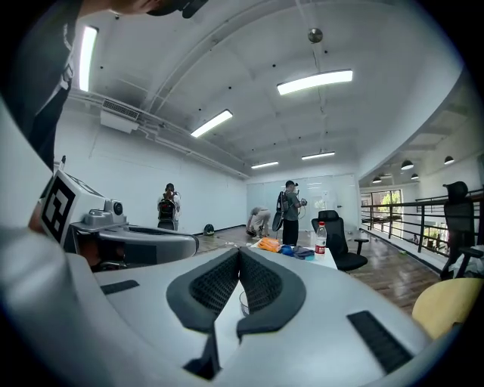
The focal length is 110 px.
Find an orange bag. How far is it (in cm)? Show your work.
Pixel: (268, 243)
Edges: (260, 241), (280, 246)
Apparent size = sqrt((280 - 260)^2 + (246 - 241)^2) = 21 px
Physical size: about 14.3 cm
Depth = focal length * physical size / apparent size = 110 * 14.3 / 21 = 74.9 cm
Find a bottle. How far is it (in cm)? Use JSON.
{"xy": [320, 249], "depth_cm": 56.8}
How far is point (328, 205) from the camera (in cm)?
422.8
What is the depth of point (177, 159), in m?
3.720
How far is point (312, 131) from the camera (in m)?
3.716
